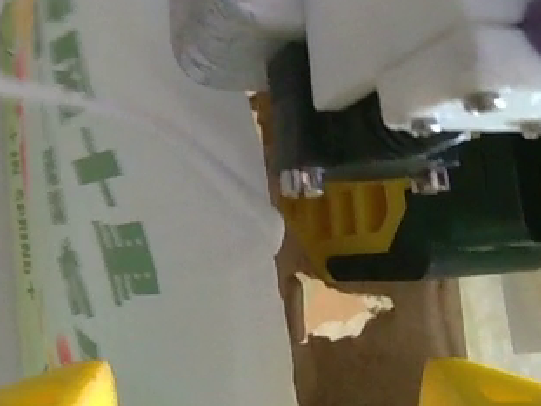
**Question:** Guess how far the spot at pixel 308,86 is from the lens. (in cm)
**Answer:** Around 8cm.

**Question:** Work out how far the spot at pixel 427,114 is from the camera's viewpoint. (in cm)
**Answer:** I'd estimate 7cm.

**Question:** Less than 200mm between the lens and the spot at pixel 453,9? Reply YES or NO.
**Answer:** YES

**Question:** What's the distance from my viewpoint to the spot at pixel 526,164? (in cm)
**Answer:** Roughly 12cm.

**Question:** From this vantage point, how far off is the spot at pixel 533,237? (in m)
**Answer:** 0.12m from the camera.

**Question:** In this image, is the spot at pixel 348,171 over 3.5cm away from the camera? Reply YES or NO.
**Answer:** YES

